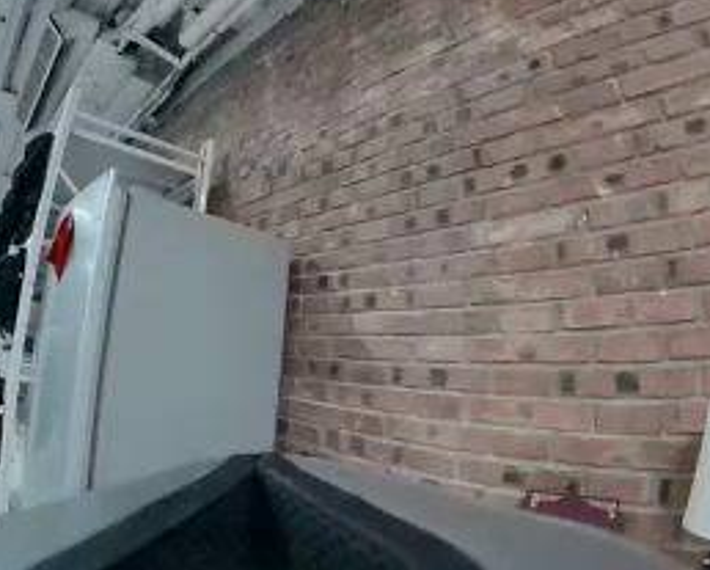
Input: Depth to the spot at (526, 180), please.
Output: 32.6 inches
Input: In this picture, how far from the camera is the spot at (312, 152)?
Output: 49.7 inches
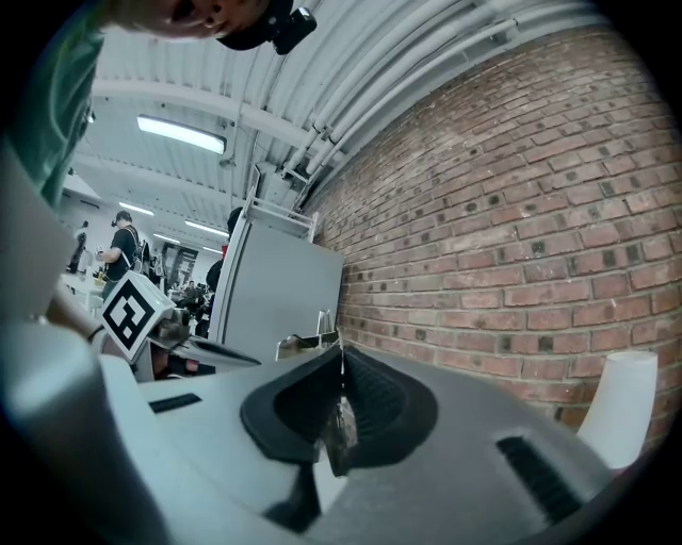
Input: Depth to the spot at (380, 233), please.
Output: 30.2 inches
Input: In this picture, how far from the camera is the spot at (373, 166)?
Output: 38.1 inches
